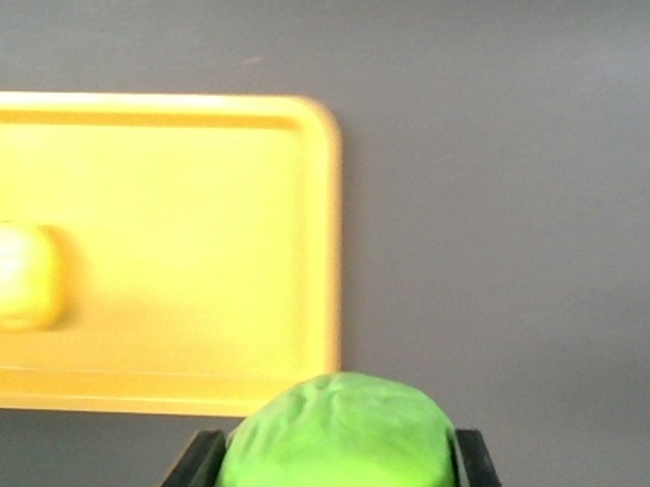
In terms of depth, which comes first from the camera: point (376,446) or point (372,142)?
Point (376,446)
